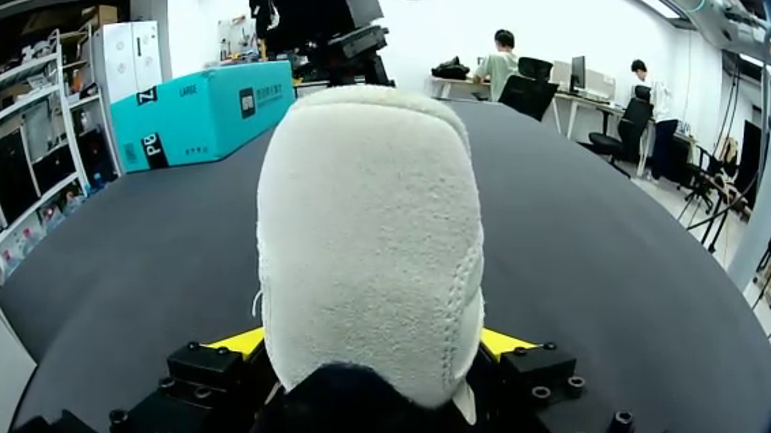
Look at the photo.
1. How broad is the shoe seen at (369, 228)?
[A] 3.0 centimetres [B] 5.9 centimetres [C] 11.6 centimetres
B
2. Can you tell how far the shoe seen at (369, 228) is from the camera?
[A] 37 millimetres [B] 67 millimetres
B
